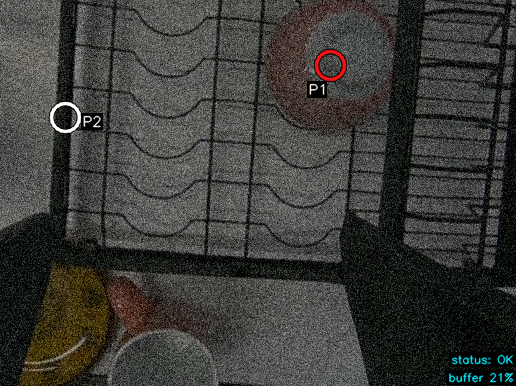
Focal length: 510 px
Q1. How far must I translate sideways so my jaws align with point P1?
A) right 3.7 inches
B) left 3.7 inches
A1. A) right 3.7 inches

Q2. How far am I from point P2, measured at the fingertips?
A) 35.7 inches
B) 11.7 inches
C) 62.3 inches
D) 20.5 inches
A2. B) 11.7 inches

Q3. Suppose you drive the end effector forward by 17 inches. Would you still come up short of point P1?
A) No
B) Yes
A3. A) No

